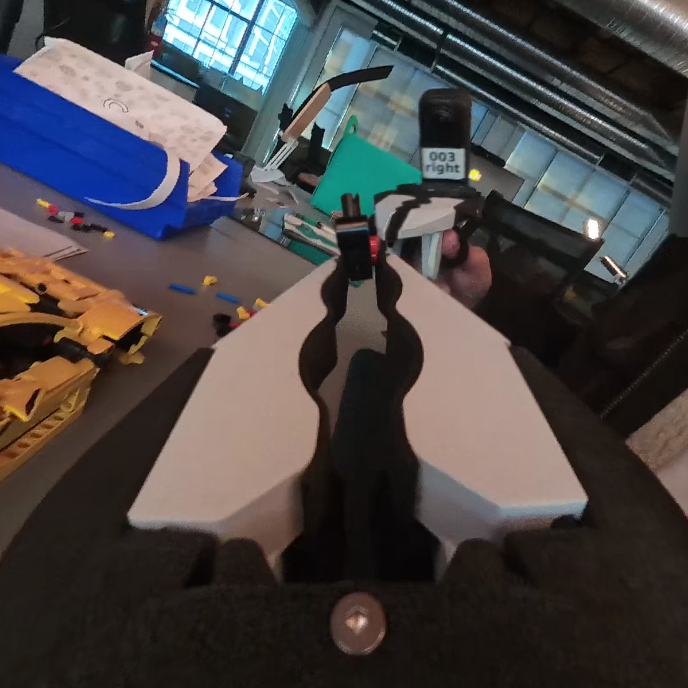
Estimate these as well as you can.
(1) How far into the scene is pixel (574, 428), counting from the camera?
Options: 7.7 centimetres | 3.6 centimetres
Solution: 7.7 centimetres
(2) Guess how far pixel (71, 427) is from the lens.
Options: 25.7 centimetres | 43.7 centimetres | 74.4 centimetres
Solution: 25.7 centimetres
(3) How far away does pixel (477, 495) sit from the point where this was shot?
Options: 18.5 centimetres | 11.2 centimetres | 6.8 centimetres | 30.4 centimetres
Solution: 6.8 centimetres
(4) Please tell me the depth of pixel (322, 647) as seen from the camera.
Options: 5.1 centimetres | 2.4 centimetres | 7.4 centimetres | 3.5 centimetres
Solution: 5.1 centimetres
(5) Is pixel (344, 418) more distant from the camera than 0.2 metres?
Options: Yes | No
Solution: Yes
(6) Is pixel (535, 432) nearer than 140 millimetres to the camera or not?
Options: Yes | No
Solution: Yes
